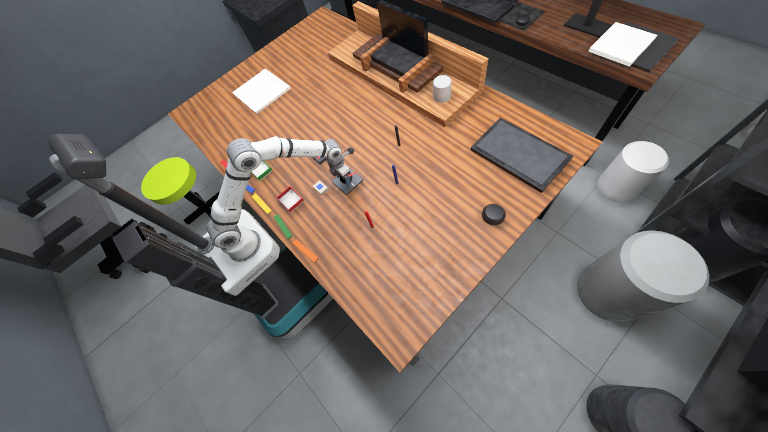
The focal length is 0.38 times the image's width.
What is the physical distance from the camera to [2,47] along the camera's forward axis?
2281 mm

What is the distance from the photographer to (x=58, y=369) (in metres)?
1.977

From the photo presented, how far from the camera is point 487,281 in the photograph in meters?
2.003

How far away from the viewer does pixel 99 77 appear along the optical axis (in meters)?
2.753

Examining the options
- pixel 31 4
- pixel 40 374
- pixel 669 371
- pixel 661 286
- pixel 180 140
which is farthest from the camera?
pixel 180 140

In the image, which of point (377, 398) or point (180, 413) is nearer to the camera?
point (377, 398)

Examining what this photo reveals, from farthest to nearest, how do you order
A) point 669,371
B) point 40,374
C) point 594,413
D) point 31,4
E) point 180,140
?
point 180,140 > point 31,4 > point 40,374 > point 669,371 > point 594,413

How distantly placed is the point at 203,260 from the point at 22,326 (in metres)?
1.736

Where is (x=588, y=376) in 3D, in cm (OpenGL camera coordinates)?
(111.3, -87.3, -169.0)

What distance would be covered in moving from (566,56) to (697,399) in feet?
5.694

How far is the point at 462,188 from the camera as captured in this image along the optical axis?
1.487 meters

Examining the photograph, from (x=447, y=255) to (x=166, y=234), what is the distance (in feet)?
7.944

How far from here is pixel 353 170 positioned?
163.8cm

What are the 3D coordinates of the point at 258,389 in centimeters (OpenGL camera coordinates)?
(-77.6, -107.3, -192.0)

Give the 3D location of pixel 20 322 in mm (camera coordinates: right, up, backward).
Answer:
(-2358, -691, -2014)

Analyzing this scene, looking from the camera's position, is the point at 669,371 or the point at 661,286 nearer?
the point at 661,286

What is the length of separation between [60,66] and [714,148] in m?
4.714

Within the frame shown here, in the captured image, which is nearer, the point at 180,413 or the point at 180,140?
the point at 180,413

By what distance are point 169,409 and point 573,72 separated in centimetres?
359.2

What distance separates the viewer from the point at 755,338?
125.7 cm

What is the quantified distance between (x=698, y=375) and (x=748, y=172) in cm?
106.6

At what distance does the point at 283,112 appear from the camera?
1.930 metres

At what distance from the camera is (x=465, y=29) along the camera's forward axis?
2.736 metres
